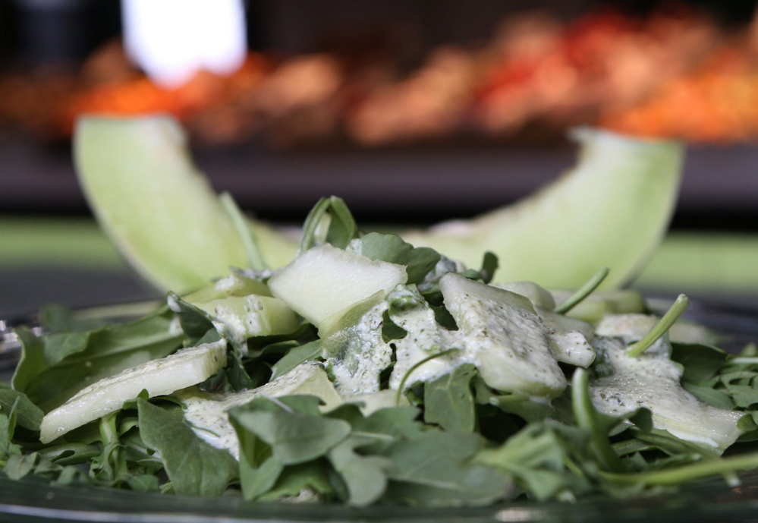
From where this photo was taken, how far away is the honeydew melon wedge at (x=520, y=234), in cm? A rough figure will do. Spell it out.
Thirty-four centimetres.
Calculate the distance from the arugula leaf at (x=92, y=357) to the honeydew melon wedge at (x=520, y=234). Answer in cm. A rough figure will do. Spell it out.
Fourteen centimetres.
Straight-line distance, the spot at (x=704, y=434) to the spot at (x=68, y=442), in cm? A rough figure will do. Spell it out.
Eleven centimetres.
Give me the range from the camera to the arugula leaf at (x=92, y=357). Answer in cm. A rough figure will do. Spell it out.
Twenty-four centimetres.
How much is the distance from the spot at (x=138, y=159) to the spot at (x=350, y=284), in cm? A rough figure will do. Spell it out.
Fifteen centimetres.
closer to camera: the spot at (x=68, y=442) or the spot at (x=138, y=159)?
The spot at (x=68, y=442).
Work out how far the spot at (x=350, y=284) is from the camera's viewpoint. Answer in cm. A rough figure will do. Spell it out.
Twenty-two centimetres.
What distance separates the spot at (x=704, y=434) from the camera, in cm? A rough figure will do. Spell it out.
Twenty-one centimetres.
